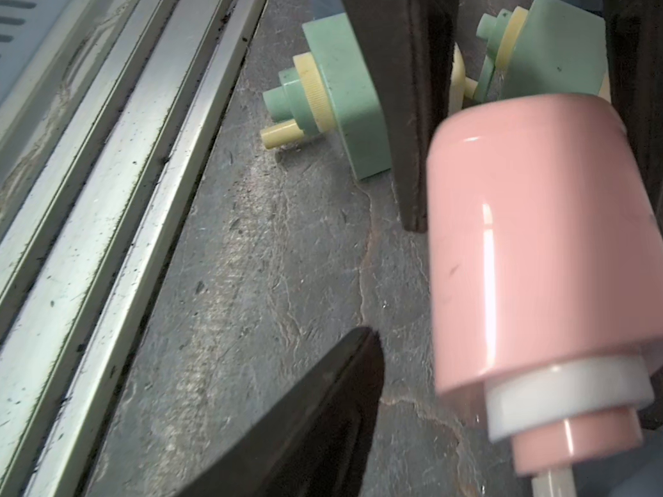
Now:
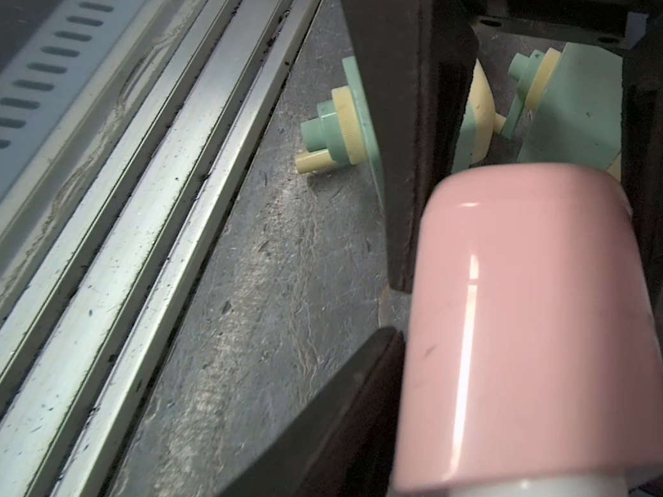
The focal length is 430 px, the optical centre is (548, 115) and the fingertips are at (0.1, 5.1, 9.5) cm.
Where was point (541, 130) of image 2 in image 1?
[513, 88]
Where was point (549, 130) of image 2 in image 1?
[521, 87]
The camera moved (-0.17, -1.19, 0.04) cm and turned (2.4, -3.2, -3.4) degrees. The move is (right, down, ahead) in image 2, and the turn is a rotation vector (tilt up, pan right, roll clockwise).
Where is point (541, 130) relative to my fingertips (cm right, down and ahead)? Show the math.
In image 1: (513, 88)
Lens distortion: small, but non-square pixels can throw off triangulation
Estimated depth ≈ 23.8 cm
Right of the camera = (x - centre x) * depth / focal length = (541 - 548) * 23.8 / 430 = -0.4 cm
Down from the camera = (y - centre y) * depth / focal length = (130 - 115) * 23.8 / 430 = 0.8 cm
From the fingertips = (right, down, depth) - fingertips = (-0.4, 0.8, 23.8) - (0.1, 5.1, 9.5) = (-0.5, -4.3, 14.3) cm
Between the fingers? no
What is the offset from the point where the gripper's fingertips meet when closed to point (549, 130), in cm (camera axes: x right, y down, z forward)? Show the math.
In image 1: (521, 87)
Lens distortion: small, but non-square pixels can throw off triangulation
Estimated depth ≈ 23.5 cm
Right of the camera = (x - centre x) * depth / focal length = (549 - 548) * 23.5 / 430 = 0.1 cm
Down from the camera = (y - centre y) * depth / focal length = (130 - 115) * 23.5 / 430 = 0.8 cm
From the fingertips = (right, down, depth) - fingertips = (0.1, 0.8, 23.5) - (0.1, 5.1, 9.5) = (0.0, -4.3, 14.0) cm
Between the fingers? no
